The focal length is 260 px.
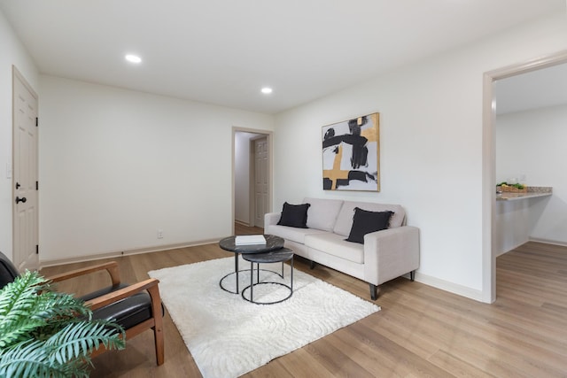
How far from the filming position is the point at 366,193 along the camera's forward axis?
3668 mm

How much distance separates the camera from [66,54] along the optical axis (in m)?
2.95

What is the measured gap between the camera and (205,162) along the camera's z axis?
4.78 metres

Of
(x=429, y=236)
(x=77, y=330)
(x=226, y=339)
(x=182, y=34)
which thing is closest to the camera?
(x=77, y=330)

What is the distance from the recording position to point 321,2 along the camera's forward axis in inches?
81.4

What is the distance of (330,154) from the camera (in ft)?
13.6

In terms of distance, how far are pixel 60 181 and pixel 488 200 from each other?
5126mm

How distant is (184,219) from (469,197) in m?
4.09

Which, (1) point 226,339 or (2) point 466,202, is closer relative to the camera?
(1) point 226,339

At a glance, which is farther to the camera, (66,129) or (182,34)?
(66,129)

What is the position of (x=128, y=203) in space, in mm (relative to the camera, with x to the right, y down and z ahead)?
(-2406, 221, 4098)

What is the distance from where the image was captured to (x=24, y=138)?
2.87 meters

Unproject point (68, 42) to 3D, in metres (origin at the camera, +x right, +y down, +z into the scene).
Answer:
(-2.19, -1.50, 2.69)

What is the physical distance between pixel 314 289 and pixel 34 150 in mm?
3797

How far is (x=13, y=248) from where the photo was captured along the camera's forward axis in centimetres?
251

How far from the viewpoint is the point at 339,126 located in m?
3.96

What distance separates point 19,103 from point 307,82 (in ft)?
10.7

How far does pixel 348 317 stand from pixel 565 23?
9.68ft

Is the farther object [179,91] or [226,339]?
[179,91]

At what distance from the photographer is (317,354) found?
69.3 inches

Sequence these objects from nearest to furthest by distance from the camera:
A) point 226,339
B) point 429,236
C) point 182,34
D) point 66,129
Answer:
1. point 226,339
2. point 182,34
3. point 429,236
4. point 66,129

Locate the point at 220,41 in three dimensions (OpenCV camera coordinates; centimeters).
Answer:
(-63, -148, 263)

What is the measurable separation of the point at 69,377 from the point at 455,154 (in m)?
3.24
